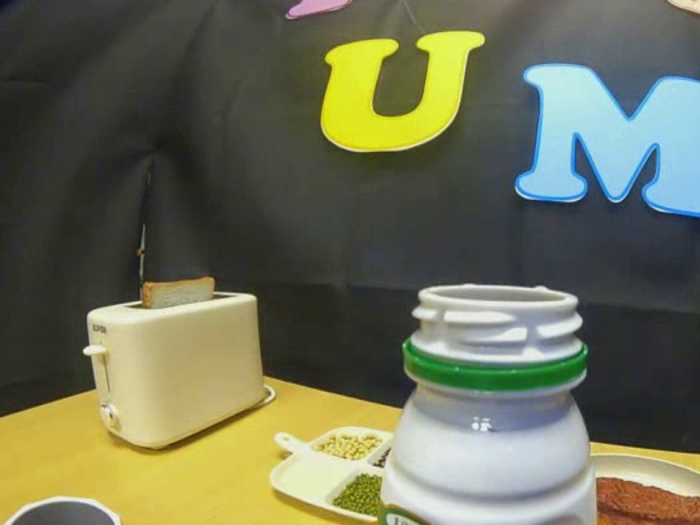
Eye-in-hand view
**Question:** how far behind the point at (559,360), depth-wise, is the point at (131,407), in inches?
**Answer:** around 14.3 inches

